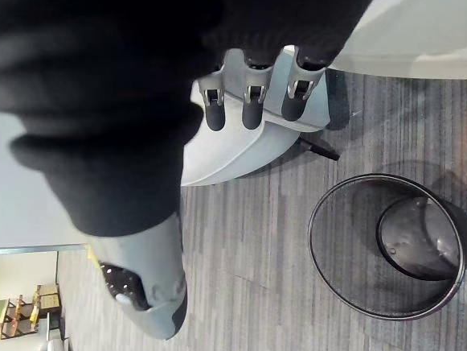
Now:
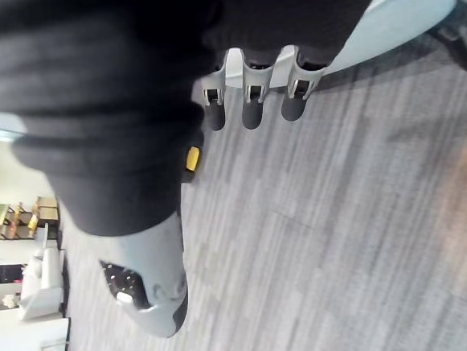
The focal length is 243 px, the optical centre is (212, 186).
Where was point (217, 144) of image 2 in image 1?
[188, 221]
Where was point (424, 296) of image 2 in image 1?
[350, 339]
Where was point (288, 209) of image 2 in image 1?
[248, 274]
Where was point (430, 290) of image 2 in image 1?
[352, 333]
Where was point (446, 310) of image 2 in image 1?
[367, 349]
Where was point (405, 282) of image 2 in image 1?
[336, 328]
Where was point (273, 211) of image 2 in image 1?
[238, 276]
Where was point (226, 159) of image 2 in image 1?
[197, 232]
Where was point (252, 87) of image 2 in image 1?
on the gripper
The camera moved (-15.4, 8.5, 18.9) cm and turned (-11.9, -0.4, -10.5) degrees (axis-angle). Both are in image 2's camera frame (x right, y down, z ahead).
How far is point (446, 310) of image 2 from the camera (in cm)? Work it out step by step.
Match in image 1: (367, 349)
Lens distortion: too large to triangulate
Depth ≈ 47.5 cm
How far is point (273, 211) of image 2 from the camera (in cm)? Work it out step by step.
Match in image 1: (238, 276)
Lens distortion: small
Without the rotation = (238, 276) rotated by (11.9, 0.4, 10.5) degrees = (227, 225)
Parallax in x = 227 - 273 = -46 px
Pixels from centre = 227 - 212 = 15 px
Depth = (focal length × move right - pixels from centre × move ahead) / parallax = (243 × (-15.4) - 15 × 18.9) / (-46) = (-3742.2 - 283.5) / (-46) = -4025.7 / (-46) = 87.5 cm
